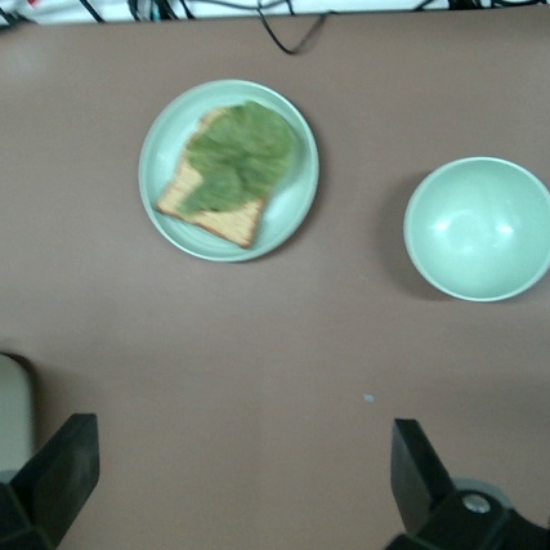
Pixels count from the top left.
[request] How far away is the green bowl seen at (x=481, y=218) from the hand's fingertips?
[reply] 16.1 in
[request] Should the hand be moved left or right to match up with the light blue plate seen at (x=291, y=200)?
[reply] right
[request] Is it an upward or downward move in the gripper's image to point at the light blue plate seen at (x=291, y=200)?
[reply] up
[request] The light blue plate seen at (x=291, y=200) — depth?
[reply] 21.1 in
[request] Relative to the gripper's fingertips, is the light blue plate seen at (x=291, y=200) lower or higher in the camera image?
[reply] higher
